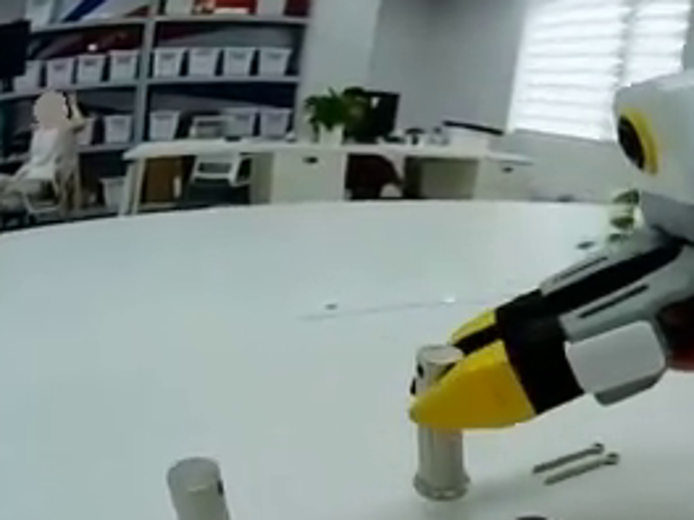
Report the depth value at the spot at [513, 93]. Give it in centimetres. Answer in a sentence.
Along the camera's viewing axis, the spot at [513, 93] is 432.5cm out.

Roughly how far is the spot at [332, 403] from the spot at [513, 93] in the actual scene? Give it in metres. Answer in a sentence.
Going straight from the spot at [332, 403] to the spot at [513, 93] covers 4.442m.

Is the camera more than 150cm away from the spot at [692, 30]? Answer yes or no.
yes

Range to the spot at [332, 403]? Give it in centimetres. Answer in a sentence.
Measured from the camera, the spot at [332, 403] is 34.7cm away.

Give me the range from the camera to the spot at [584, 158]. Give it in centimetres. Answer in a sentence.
The distance from the camera to the spot at [584, 158] is 344.3cm.

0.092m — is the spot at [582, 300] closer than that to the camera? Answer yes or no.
no

